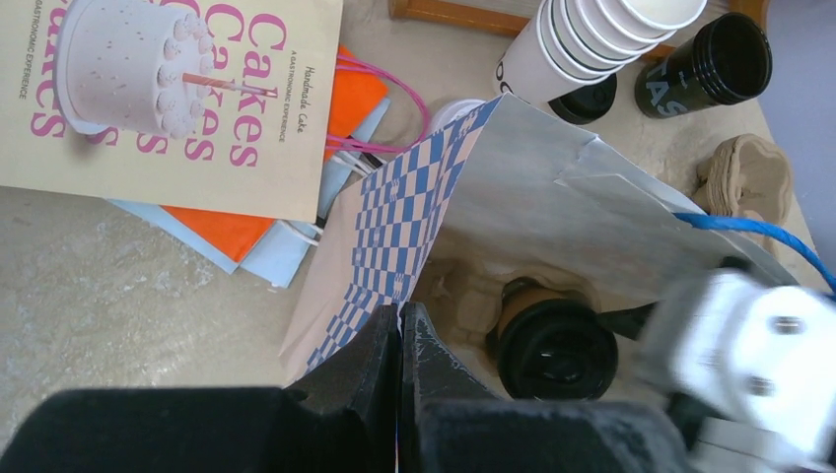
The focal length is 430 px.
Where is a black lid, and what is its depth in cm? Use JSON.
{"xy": [558, 350], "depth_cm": 31.1}
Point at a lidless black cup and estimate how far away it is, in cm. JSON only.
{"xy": [715, 73], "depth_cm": 41.1}
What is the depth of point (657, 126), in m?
0.53
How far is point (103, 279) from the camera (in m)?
0.34
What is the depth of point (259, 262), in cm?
37.3
